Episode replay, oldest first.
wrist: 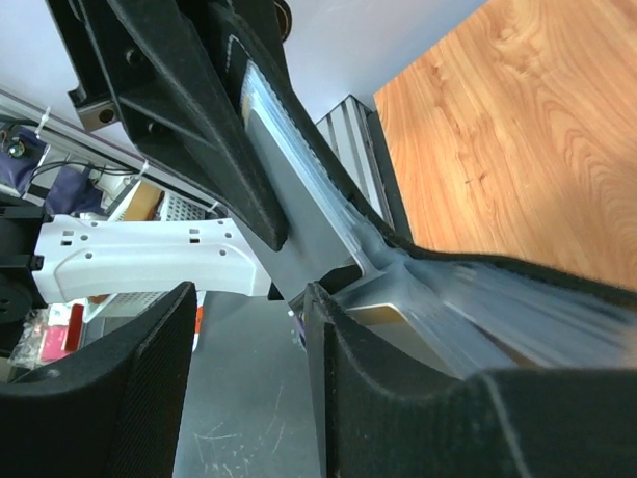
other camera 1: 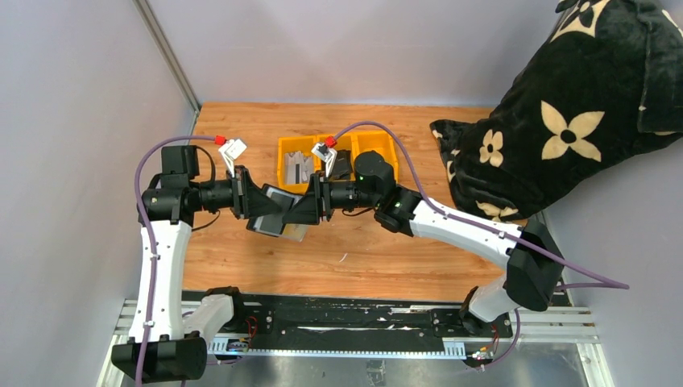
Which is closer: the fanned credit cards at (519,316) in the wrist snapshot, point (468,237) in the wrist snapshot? fanned credit cards at (519,316) in the wrist snapshot
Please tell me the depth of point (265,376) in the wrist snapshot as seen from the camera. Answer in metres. 0.569
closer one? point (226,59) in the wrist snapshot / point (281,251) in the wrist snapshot point (226,59) in the wrist snapshot
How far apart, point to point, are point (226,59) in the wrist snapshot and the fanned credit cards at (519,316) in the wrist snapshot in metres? 0.104
